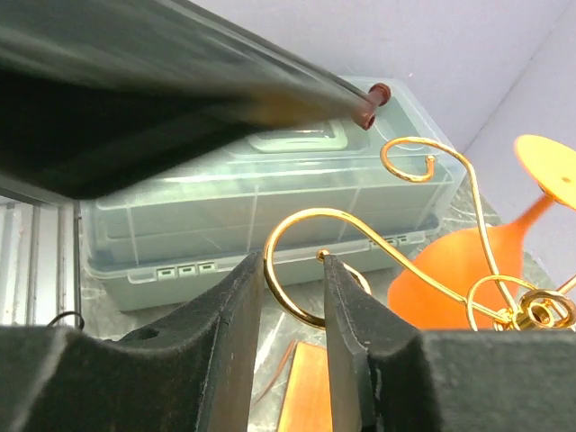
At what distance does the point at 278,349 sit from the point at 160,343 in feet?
1.418

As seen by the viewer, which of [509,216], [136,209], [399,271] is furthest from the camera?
[509,216]

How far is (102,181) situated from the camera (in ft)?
0.316

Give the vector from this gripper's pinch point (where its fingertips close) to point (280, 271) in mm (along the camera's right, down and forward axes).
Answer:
(-10, 47, 313)

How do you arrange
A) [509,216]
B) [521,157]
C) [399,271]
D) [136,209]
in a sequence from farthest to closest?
[509,216] → [399,271] → [136,209] → [521,157]

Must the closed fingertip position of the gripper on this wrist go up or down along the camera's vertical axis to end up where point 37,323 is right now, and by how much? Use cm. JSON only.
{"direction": "down", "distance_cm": 10.1}

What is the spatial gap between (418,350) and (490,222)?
0.767 m

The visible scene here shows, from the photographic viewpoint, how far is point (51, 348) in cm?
3.4

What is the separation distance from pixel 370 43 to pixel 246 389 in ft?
1.681

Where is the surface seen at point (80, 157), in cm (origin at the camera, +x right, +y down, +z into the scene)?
(-4.5, -1.3, 8.7)

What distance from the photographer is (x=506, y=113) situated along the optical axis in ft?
2.281

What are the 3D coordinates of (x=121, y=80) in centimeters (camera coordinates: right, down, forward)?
(-3.2, -2.6, 7.7)

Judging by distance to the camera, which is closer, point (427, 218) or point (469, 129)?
point (427, 218)

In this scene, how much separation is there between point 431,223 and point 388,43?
0.253 m

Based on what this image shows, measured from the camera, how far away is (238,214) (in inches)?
15.00

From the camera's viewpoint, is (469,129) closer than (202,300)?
No

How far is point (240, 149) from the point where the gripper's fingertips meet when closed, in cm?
24.8

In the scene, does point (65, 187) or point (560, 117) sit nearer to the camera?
point (65, 187)

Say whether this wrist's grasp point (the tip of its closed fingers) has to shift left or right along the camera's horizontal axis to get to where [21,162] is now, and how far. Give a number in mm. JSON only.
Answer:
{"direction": "left", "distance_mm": 57}

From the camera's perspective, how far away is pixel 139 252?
38.0 centimetres

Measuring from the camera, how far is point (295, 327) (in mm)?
500

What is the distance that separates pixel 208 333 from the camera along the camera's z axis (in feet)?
0.250

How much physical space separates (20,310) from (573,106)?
2.654 ft

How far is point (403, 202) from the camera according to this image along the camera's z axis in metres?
0.446

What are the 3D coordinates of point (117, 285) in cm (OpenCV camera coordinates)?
(-17.0, 7.0, 39.8)

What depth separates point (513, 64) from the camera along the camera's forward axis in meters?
0.637

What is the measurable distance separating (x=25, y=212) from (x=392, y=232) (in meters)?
0.480
